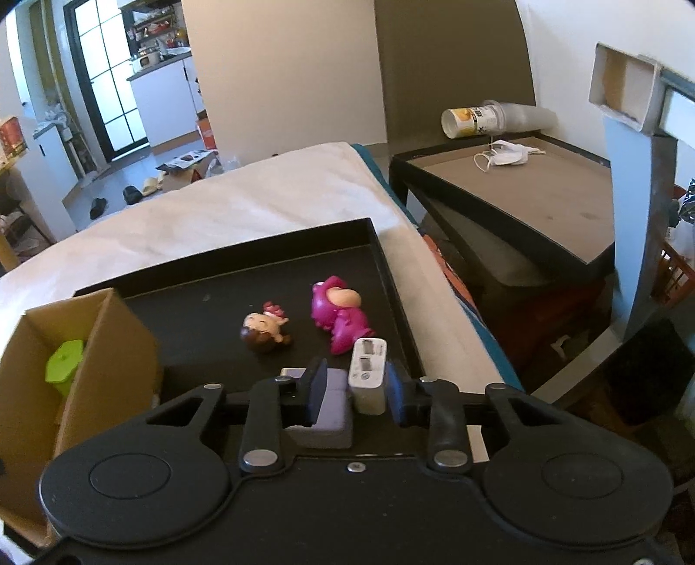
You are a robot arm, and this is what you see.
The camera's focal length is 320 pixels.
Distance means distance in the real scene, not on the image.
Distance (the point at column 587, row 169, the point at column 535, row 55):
0.299 m
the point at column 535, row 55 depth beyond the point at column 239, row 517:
0.455 m
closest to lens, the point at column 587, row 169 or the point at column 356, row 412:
the point at column 356, row 412
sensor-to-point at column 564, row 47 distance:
0.414 m
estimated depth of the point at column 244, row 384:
0.221 m
